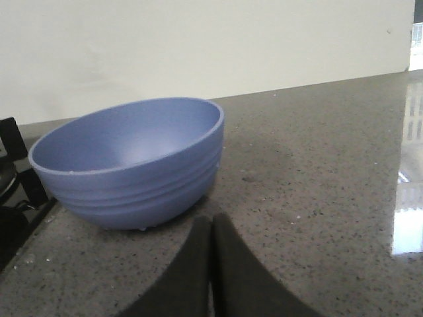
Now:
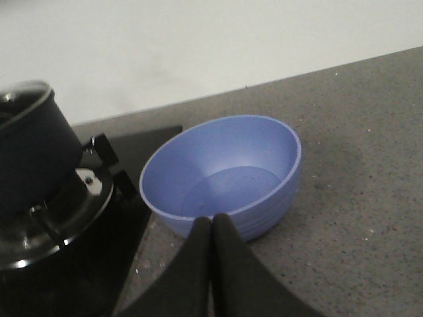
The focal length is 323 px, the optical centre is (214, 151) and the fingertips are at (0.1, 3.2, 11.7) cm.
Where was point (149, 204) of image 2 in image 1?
[36, 165]
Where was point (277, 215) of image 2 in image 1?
[189, 188]
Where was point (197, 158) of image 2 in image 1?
[113, 143]
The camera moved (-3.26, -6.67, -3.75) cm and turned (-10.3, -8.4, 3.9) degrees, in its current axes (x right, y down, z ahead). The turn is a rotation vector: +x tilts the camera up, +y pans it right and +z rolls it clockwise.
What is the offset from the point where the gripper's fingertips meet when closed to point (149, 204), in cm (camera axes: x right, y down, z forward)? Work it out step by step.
Match in image 1: (36, 165)
Lens distortion: small
With the camera's turn undone = (36, 165) rotated by (10.3, 8.4, -3.9) degrees = (92, 117)
Shift in y = 117 - 204 = -87 px
Pixels from centre = 117 - 151 = -34 px
Depth = (focal length × move down - pixels from centre × move ahead) / shift = (323 × (-6.67) - (-34) × (-3.75)) / (-87) = (-2154.41 - 127.5) / (-87) = -2281.91 / (-87) = 26.2 cm
Right of the camera = (x - centre x) × depth / focal length = (149 - 214) × 26.2 / 323 = -5.3 cm
Down from the camera = (y - centre y) × depth / focal length = (204 - 151) × 26.2 / 323 = 4.3 cm
Offset = (right, down, depth) - fingertips = (-5.3, 4.3, 26.2) - (0.1, 3.2, 11.7) = (-5.4, 1.1, 14.5) cm
Would closing now pinch that exact spot? no
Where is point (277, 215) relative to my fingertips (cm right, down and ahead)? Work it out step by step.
Match in image 1: (189, 188)
Lens distortion: small
With the camera's turn undone = (189, 188) rotated by (10.3, 8.4, -3.9) degrees = (237, 130)
Shift in y = 130 - 215 = -85 px
Pixels from centre = 130 - 151 = -21 px
Depth = (focal length × move down - pixels from centre × move ahead) / shift = (323 × (-6.67) - (-21) × (-3.75)) / (-85) = (-2154.41 - 78.75) / (-85) = -2233.16 / (-85) = 26.3 cm
Right of the camera = (x - centre x) × depth / focal length = (277 - 214) × 26.3 / 323 = 5.1 cm
Down from the camera = (y - centre y) × depth / focal length = (215 - 151) × 26.3 / 323 = 5.2 cm
Offset = (right, down, depth) - fingertips = (5.1, 5.2, 26.3) - (0.1, 3.2, 11.7) = (5.0, 2.0, 14.6) cm
Would closing now pinch that exact spot? no
